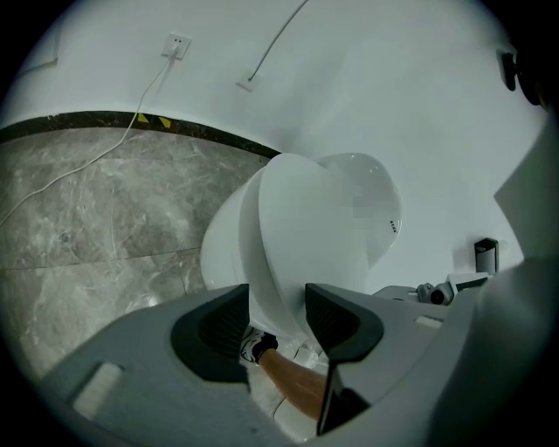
Query: Camera distance of the surface at column 279, row 152?
A) 153.1 cm
B) 99.4 cm
Result: B
Query: Need depth of the surface at column 273, row 319 from the camera.
A) 6.3 cm
B) 10.1 cm
C) 16.2 cm
Result: B
Query: Taking depth into account, what's the distance between the surface at column 350, row 293 and the surface at column 273, row 319?
A) 19.5 cm
B) 4.4 cm
C) 11.9 cm
D) 7.2 cm
Result: D
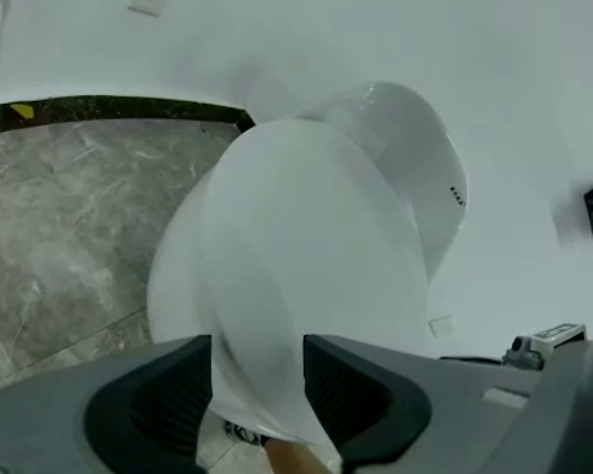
Query: Camera distance of the surface at column 239, row 369?
A) 18.7 cm
B) 5.3 cm
C) 35.0 cm
D) 10.0 cm
Result: D
Query: Need depth of the surface at column 427, row 246 from the camera.
A) 11.8 cm
B) 45.0 cm
C) 23.0 cm
D) 87.9 cm
Result: B
Query: Taking depth into account, what's the distance between the surface at column 386, row 190 and the surface at column 74, row 195?
A) 18.0 cm
B) 134.6 cm
C) 68.9 cm
D) 35.2 cm
Result: C
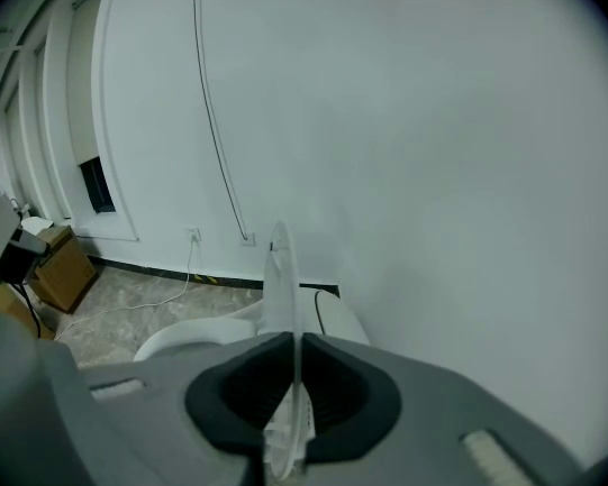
Query: Camera distance of the surface at column 318, row 234?
A) 94.1 cm
B) 133.3 cm
Result: A
Query: Need depth of the surface at column 337, row 191 from the camera.
A) 81.0 cm
B) 47.5 cm
Result: A
Query: Taking depth into account, what's the distance between the surface at column 450, row 180 and the surface at column 318, row 234?
A) 231.4 cm
B) 68.6 cm
C) 126.0 cm
D) 37.3 cm
Result: B
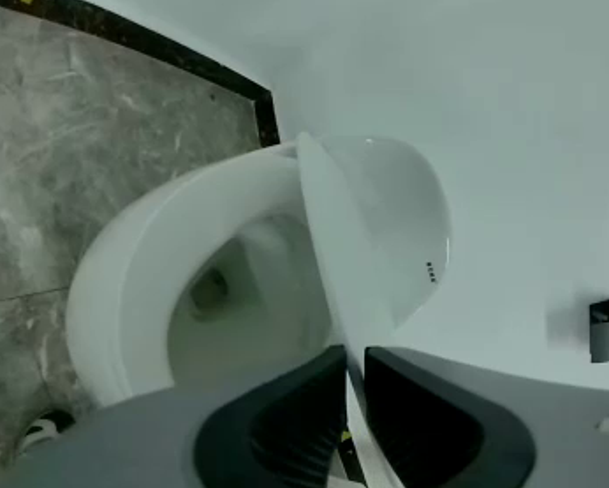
Query: Camera distance of the toilet lid near column 374, row 221?
A) 53.6 cm
B) 96.6 cm
Result: A
Query: Need depth of the bowl near column 138, row 293 from the camera.
A) 74.9 cm
B) 38.5 cm
C) 19.8 cm
D) 10.2 cm
Result: C
Query: Taking depth into account, what's the distance between the toilet lid near column 374, row 221 and the bowl near column 138, row 293?
A) 44.3 cm
B) 63.7 cm
Result: A
